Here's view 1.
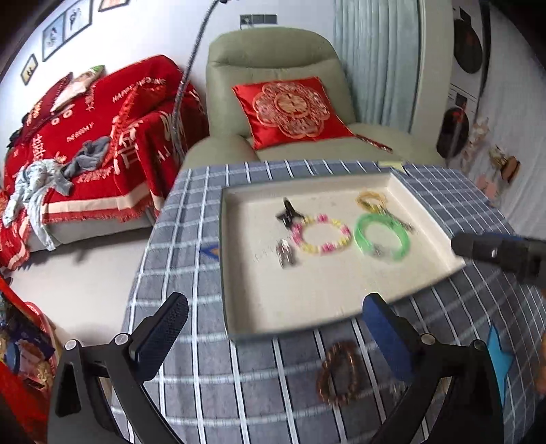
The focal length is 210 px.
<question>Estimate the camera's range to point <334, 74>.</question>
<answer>About 33.8 inches</answer>
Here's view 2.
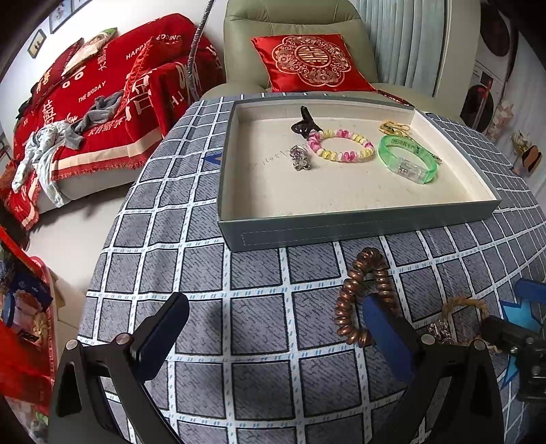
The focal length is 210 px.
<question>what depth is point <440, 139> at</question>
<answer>About 8.3 inches</answer>
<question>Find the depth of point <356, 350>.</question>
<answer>About 4.1 inches</answer>
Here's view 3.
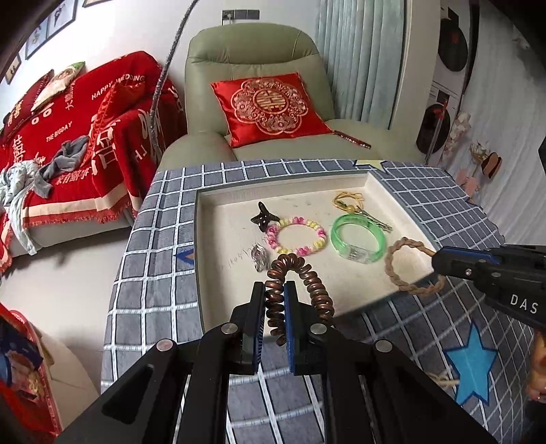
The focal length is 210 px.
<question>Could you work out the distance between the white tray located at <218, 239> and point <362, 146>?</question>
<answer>About 26.0 inches</answer>
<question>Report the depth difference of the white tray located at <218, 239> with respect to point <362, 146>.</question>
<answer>About -16.7 inches</answer>
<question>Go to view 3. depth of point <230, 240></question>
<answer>About 10.1 inches</answer>
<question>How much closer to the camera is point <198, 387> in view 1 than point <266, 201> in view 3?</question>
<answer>6.7 inches</answer>
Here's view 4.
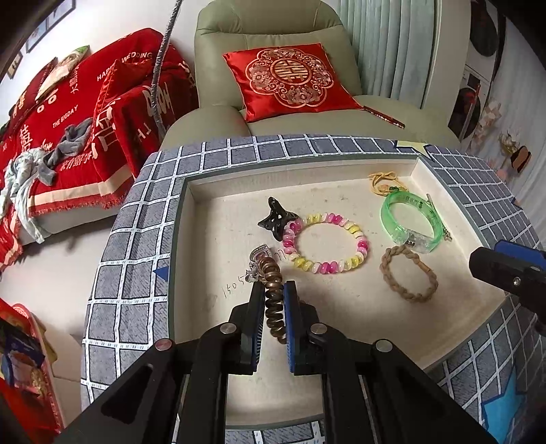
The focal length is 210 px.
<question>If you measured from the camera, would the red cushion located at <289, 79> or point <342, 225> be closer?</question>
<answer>Point <342, 225></answer>
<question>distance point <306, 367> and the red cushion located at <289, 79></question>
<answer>About 29.9 inches</answer>
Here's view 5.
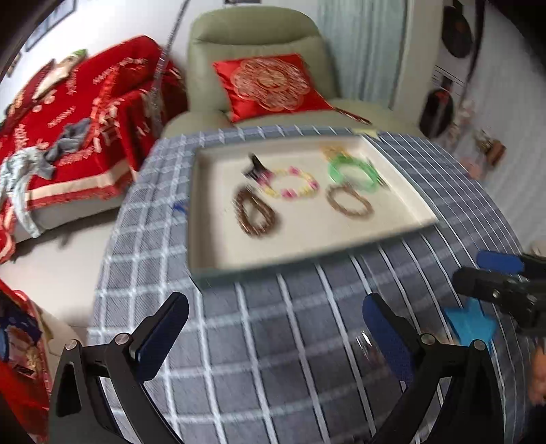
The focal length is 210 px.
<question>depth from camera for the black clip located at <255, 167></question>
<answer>About 10.4 inches</answer>
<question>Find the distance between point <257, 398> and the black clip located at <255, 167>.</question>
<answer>About 10.0 inches</answer>
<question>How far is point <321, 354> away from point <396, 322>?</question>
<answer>About 3.7 inches</answer>
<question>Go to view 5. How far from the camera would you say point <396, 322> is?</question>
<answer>About 3.0 inches</answer>
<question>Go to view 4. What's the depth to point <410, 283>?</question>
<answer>About 6.0 inches</answer>
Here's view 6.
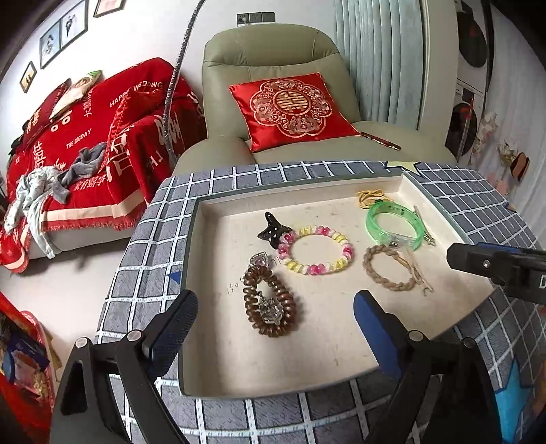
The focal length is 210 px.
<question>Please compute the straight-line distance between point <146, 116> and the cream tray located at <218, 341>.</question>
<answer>About 38.0 inches</answer>
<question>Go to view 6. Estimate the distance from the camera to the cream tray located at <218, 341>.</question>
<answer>About 5.9 inches</answer>
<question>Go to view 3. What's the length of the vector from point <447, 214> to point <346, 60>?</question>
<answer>About 42.5 inches</answer>
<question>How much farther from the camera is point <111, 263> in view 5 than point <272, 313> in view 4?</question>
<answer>3.0 inches</answer>
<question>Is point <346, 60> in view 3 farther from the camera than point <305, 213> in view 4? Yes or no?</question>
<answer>Yes</answer>
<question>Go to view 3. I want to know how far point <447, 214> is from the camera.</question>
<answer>About 12.7 inches</answer>
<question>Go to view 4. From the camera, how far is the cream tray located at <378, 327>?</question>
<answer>About 5.2 inches</answer>
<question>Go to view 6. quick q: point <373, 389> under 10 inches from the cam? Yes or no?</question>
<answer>Yes</answer>
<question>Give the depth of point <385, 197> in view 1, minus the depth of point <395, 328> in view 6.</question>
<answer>9.8 inches</answer>
